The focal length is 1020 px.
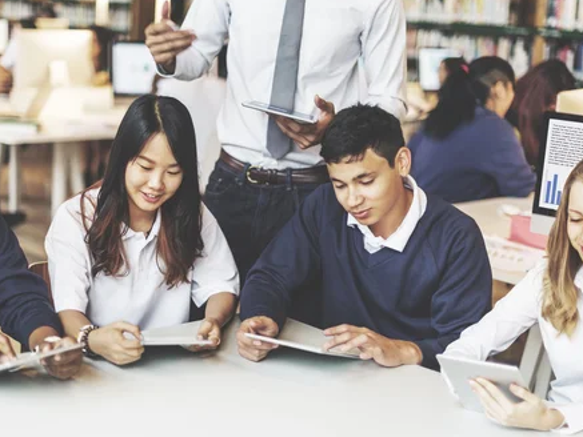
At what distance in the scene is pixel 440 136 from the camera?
12.1 feet

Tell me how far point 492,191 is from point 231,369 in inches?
88.3

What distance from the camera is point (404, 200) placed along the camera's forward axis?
2163 mm

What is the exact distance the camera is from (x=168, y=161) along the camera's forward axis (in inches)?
82.6

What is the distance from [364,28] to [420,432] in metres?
1.26

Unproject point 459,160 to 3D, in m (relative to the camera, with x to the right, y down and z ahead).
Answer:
(0.61, -0.21, 3.71)

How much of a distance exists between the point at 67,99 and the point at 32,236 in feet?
2.59

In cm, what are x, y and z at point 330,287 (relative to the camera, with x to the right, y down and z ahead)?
(9, 15, 225)

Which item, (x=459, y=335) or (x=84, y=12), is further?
(x=84, y=12)

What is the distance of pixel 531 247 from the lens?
10.3 feet

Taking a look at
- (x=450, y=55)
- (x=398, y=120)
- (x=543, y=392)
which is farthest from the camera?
(x=450, y=55)

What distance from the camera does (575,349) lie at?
6.15 feet

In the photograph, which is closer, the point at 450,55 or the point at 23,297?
the point at 23,297

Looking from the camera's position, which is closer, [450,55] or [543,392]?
[543,392]

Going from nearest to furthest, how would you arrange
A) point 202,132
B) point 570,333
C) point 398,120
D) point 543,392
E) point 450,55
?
1. point 570,333
2. point 398,120
3. point 543,392
4. point 202,132
5. point 450,55

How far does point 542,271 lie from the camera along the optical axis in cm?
195

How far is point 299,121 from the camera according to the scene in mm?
2383

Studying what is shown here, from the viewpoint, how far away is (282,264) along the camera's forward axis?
2.24 meters

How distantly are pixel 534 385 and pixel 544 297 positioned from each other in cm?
111

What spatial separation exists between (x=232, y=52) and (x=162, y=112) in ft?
1.93

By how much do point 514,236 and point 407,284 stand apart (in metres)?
1.15

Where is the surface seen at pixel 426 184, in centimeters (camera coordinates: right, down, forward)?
(50, -13, 378)

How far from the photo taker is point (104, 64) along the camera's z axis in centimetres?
672
